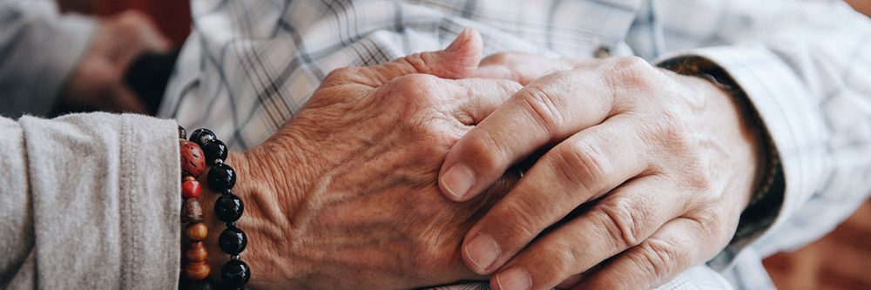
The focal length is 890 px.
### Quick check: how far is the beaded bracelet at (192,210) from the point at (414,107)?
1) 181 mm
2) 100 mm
2

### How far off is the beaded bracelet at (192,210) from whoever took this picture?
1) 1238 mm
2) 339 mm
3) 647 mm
2

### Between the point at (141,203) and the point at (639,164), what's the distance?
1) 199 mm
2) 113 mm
1

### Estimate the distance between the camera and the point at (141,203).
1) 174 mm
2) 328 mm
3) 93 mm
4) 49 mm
2

